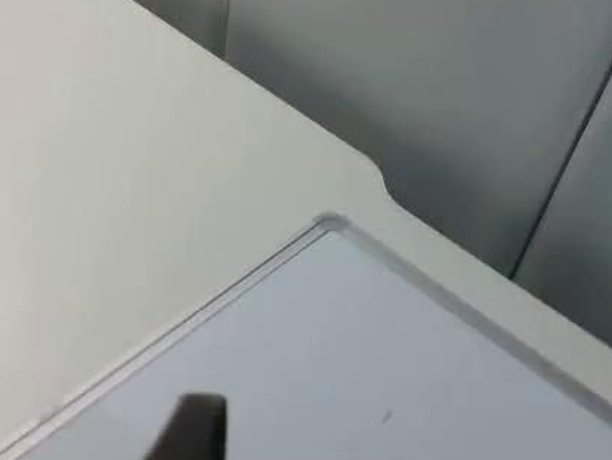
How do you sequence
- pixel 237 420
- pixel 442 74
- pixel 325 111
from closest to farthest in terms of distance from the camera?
pixel 237 420
pixel 442 74
pixel 325 111

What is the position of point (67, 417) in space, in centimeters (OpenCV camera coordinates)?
(-16.0, 12.6, 60.1)

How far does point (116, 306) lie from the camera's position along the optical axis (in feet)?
2.210

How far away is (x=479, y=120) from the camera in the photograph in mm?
780

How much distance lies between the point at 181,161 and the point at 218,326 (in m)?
0.188

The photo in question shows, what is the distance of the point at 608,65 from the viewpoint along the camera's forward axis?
0.673 meters

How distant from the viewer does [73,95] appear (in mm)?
840

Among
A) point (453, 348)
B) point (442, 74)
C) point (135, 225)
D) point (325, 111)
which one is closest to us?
point (453, 348)

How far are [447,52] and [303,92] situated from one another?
7.60 inches

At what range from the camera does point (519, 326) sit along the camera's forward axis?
2.352 feet

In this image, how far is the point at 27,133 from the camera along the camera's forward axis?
794 millimetres

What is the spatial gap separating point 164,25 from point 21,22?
0.477 ft

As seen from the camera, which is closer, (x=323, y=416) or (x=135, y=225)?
(x=323, y=416)

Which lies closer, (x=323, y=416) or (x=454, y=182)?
(x=323, y=416)

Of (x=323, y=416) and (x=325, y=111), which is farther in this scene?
(x=325, y=111)

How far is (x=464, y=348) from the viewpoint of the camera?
0.691 metres

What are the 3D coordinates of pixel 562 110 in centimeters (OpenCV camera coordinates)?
(20.0, -9.4, 71.7)

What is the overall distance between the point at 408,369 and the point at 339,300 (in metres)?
0.077

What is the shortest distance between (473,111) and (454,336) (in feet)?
0.665

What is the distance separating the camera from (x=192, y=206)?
2.496 ft

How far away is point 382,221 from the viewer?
0.781m

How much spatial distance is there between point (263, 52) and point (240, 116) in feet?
0.356

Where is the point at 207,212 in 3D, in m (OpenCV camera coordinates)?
(-0.083, -0.015, 0.758)
